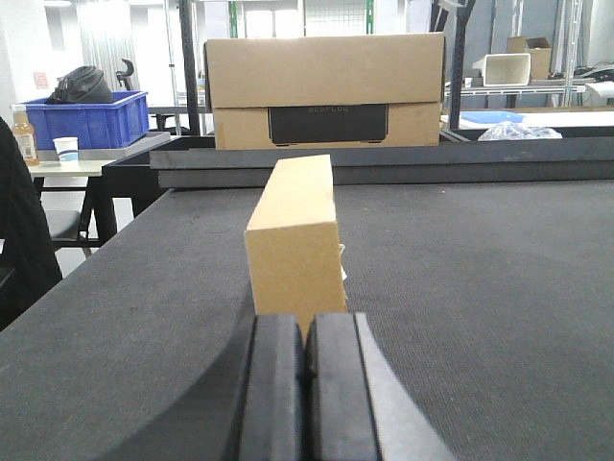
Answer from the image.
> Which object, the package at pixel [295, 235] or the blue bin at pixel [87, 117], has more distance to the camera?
the blue bin
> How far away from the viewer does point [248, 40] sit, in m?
0.904 meters
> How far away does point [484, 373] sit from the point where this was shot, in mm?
373 millimeters
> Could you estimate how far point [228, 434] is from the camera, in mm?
73 millimeters
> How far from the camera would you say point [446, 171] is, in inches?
37.2 inches
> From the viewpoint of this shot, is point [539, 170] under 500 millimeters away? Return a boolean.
false
